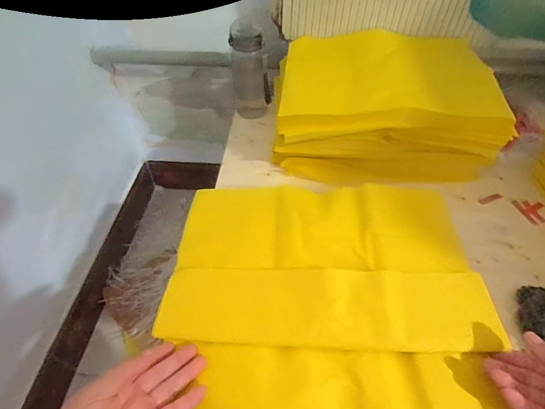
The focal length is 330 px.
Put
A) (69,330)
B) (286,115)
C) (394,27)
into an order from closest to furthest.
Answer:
1. (286,115)
2. (394,27)
3. (69,330)

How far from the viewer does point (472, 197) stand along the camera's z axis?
0.575 metres

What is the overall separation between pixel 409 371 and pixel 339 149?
0.355m

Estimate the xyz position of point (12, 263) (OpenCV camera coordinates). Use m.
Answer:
(-0.477, 0.107, 0.603)

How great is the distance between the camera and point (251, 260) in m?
0.393

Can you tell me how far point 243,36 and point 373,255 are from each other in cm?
48.7

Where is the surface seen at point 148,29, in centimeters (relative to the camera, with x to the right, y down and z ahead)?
(-31.4, -44.2, 83.3)

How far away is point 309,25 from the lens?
0.676 m

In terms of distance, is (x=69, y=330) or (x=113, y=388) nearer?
(x=113, y=388)

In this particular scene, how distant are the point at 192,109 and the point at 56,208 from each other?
439 mm

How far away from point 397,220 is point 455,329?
145mm

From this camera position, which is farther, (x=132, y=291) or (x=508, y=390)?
(x=132, y=291)

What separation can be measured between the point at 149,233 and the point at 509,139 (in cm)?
92.3

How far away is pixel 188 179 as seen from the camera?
110.6 centimetres

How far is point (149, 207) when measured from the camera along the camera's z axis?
1.083 m

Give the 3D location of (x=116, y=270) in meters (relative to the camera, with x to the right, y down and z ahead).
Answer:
(-0.431, 0.183, 0.909)

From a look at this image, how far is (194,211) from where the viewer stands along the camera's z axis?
1.482 feet

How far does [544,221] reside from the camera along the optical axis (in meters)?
0.533

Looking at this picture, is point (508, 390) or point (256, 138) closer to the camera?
point (508, 390)

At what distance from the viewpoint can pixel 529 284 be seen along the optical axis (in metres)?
0.457

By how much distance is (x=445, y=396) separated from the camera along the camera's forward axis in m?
0.308

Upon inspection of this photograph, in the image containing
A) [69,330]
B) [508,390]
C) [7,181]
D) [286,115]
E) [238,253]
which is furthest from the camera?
[69,330]

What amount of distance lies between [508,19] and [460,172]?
343 millimetres
